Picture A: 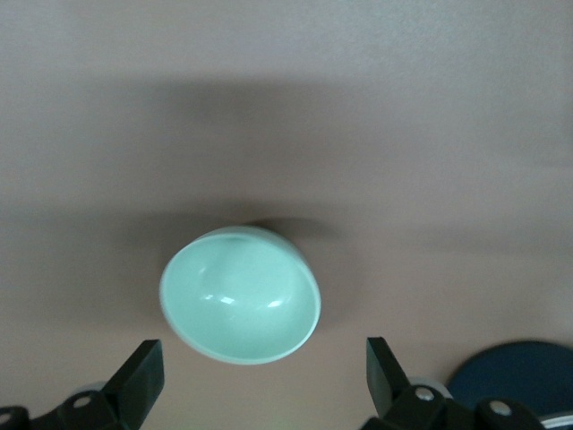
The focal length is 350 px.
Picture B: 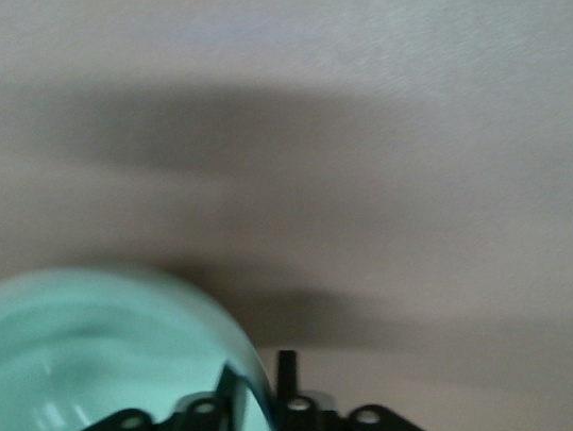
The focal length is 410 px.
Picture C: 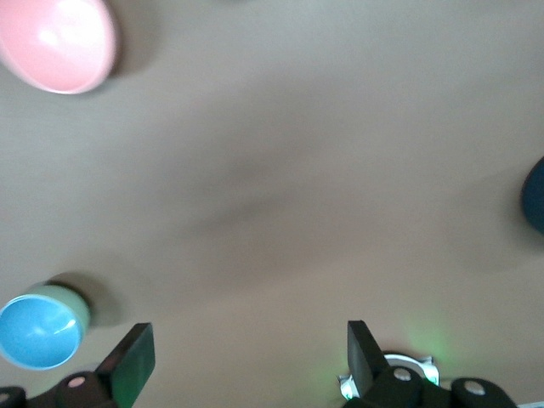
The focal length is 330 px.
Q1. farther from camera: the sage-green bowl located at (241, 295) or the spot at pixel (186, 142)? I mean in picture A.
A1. The sage-green bowl located at (241, 295)

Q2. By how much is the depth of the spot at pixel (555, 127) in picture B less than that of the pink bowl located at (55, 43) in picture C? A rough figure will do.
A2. 10 inches

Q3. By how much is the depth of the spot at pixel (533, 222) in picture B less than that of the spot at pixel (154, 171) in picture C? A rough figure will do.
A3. 12 inches

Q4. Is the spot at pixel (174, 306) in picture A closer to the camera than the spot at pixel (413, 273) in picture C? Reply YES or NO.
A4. YES

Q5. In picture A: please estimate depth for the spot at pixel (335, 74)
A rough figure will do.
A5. 10 inches

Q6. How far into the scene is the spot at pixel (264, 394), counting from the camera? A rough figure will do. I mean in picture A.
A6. 16 inches

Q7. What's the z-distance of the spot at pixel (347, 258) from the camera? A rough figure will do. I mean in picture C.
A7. 21 inches

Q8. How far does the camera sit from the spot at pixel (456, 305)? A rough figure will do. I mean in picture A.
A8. 13 inches

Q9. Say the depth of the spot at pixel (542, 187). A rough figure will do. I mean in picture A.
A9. 11 inches

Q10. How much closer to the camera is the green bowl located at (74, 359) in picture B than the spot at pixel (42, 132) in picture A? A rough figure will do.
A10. 5 inches

